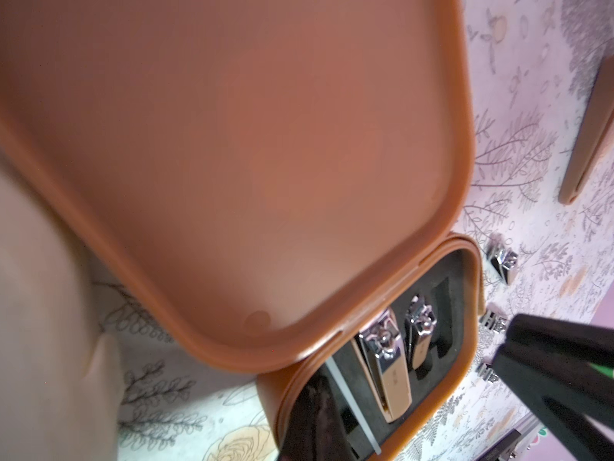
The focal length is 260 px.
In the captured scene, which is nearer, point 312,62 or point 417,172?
point 312,62

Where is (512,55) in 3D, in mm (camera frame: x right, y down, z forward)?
(86, -68, 105)

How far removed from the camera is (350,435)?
0.061 metres

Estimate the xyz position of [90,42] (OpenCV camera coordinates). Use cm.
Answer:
(-3.7, -3.0, 4.7)

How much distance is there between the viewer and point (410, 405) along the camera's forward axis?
0.126m

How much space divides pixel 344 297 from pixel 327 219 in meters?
0.027

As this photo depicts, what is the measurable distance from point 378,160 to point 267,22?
0.141 feet

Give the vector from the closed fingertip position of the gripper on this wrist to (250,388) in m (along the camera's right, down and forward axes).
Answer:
(-0.026, 0.002, 0.002)

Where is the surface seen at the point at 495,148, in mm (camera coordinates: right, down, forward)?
(91, -37, 121)

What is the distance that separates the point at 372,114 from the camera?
0.239ft

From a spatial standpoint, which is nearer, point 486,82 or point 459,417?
point 486,82

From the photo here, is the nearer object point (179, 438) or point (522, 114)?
point (179, 438)

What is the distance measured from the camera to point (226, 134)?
0.191 ft

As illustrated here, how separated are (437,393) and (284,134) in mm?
147

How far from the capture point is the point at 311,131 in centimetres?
6.6

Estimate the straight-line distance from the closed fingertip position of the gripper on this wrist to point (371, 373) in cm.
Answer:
2.2

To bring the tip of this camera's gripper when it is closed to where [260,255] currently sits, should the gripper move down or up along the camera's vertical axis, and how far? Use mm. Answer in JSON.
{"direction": "up", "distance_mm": 46}

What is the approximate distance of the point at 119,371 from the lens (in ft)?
0.233

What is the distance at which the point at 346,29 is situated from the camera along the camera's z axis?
6.3cm

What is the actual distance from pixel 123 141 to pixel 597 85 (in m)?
0.241

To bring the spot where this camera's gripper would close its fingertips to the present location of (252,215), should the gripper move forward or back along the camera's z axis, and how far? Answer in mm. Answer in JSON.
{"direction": "back", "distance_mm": 28}

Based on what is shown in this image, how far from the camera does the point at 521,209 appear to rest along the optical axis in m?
0.154

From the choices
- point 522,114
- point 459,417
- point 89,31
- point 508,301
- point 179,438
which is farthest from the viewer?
point 459,417

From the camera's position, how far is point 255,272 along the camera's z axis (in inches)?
2.80

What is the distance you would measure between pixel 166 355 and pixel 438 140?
0.369ft

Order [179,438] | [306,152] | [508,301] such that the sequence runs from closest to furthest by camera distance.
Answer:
[306,152]
[179,438]
[508,301]

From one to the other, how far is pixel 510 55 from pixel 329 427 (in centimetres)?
14.6
